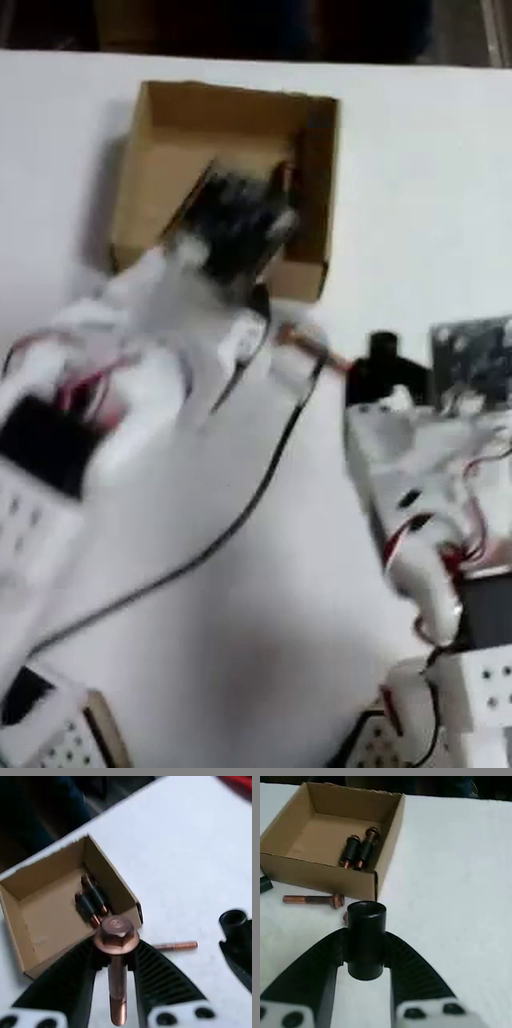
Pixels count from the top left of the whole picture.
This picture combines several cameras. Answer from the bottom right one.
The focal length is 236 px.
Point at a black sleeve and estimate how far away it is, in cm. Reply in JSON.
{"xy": [366, 934], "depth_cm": 12.1}
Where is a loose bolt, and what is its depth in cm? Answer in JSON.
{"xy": [313, 900], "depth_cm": 28.3}
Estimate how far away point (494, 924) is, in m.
0.267
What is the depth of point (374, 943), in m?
0.124
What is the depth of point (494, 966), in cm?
23.9
